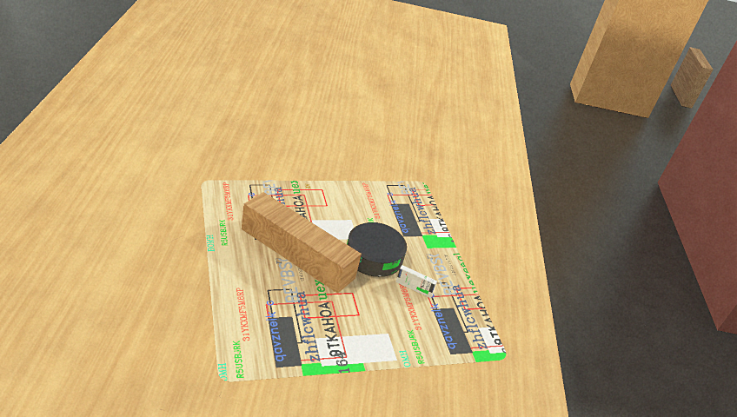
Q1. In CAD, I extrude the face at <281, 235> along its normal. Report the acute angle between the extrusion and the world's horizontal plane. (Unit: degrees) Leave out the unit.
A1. 0

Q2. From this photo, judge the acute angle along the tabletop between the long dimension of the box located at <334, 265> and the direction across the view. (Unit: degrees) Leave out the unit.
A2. 35

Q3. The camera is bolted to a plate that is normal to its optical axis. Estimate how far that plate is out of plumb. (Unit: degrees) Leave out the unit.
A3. 38

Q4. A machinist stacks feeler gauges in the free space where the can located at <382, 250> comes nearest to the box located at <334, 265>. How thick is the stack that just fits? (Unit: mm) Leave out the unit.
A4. 12

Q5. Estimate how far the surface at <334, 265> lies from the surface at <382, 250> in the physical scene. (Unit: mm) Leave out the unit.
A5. 86

